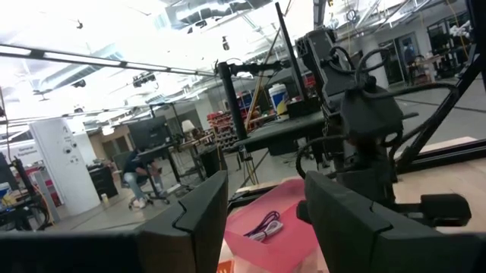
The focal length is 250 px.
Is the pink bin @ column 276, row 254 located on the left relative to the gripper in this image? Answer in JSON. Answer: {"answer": false}
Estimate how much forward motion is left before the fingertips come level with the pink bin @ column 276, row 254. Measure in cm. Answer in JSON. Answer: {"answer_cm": 23.2}
